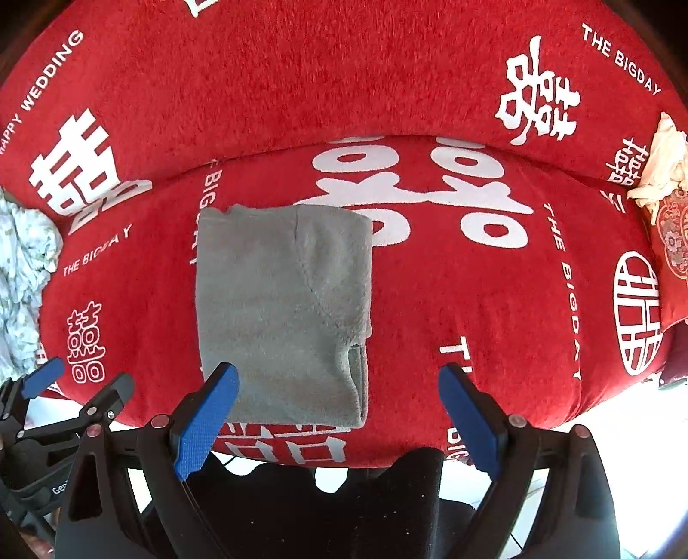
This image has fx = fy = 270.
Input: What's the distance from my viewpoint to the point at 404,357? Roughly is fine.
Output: 12 in
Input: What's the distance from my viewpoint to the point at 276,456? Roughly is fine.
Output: 13 in
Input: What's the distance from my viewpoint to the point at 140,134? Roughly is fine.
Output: 11 in
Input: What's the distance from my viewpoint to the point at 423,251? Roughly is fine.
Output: 13 in
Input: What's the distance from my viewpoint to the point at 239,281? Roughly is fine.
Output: 12 in
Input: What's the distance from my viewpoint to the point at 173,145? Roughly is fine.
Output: 13 in
